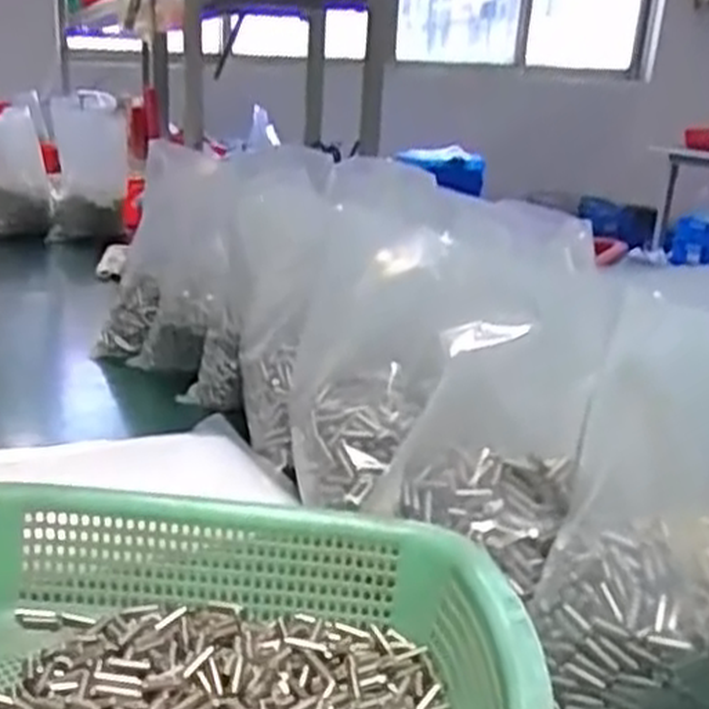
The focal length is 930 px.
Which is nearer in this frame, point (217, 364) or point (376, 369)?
point (376, 369)

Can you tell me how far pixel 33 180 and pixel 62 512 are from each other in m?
1.265

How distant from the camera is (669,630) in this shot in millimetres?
430

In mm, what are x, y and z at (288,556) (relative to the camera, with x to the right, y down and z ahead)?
(-37, 112, 508)

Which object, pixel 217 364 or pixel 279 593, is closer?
pixel 279 593

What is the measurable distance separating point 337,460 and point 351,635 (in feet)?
0.521

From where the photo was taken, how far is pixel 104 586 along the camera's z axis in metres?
0.504

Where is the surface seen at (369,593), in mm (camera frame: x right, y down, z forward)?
(9, 134, 511)

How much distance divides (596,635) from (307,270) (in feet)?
1.326

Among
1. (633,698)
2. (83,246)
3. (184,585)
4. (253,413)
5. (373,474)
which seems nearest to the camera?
(633,698)

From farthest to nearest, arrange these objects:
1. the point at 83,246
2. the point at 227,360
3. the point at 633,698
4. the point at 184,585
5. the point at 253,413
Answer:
the point at 83,246 → the point at 227,360 → the point at 253,413 → the point at 184,585 → the point at 633,698

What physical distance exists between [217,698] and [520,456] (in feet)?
0.785

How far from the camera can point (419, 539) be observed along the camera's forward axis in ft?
1.658

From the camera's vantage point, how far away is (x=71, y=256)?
163.9 centimetres

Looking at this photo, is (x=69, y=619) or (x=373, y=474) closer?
(x=69, y=619)

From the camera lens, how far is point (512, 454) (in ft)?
1.795

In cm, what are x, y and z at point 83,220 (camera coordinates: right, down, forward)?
(-47.2, -23.2, 162.5)

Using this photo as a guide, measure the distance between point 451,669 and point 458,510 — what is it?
0.094m

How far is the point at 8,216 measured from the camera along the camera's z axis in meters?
1.577

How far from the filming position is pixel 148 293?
1008 millimetres

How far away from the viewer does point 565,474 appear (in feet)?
1.729

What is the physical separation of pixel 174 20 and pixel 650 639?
130.6 cm

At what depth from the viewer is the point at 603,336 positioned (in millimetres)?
510
